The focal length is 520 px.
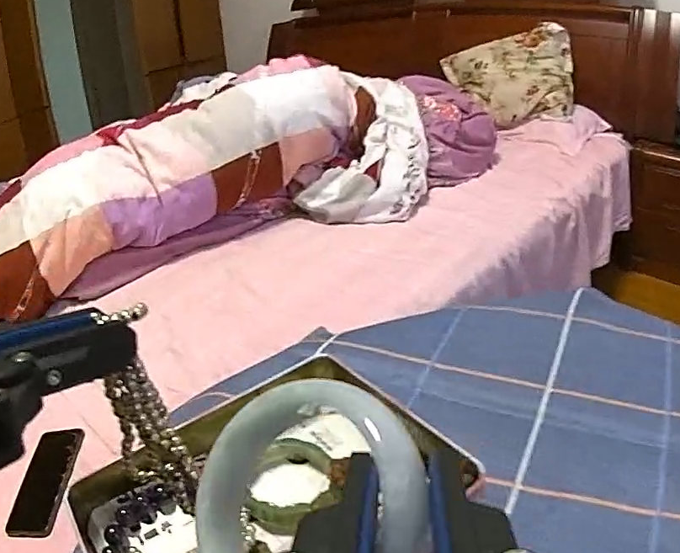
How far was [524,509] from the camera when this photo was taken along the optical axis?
0.263m

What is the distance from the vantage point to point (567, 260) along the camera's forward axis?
44.72 inches

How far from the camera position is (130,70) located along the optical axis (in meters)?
2.698

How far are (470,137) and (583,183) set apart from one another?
1.032 ft

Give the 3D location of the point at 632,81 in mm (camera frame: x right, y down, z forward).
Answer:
(952, -689, 1448)

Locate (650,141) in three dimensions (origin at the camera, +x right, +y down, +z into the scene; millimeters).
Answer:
(1018, -484, 1469)

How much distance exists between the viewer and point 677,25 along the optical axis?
51.35 inches

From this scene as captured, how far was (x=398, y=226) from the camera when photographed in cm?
101.6

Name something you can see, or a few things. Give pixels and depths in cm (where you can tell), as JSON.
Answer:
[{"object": "pink bed", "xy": [412, 266], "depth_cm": 86.1}, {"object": "tabletop", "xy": [665, 476], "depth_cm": 25.5}, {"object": "green bangle", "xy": [290, 502]}, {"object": "pale jade bangle", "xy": [252, 485]}, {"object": "open metal tin", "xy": [97, 502], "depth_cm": 26.7}, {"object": "dark phone", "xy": [46, 482], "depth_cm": 50.1}]

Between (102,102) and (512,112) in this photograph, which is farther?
(102,102)

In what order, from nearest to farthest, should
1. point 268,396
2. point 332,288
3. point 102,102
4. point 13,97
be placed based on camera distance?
point 268,396
point 332,288
point 13,97
point 102,102

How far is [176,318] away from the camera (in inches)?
31.33

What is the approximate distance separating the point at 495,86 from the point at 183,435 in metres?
1.614

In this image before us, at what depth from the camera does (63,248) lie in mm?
854

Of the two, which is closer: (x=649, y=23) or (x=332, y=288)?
(x=332, y=288)

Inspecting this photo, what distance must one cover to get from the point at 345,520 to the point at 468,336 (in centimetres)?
33.2

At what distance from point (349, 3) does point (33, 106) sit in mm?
1621

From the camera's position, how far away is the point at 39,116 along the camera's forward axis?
2176mm
